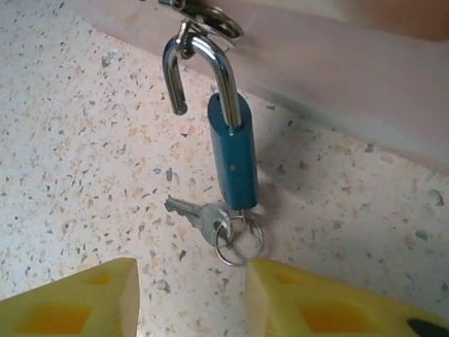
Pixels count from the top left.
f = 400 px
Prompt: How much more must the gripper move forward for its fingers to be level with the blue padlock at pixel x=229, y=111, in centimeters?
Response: around 1.7 cm

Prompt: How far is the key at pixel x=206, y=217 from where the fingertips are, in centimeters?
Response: around 4.2 cm

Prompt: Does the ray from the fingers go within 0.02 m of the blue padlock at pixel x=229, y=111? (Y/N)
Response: N

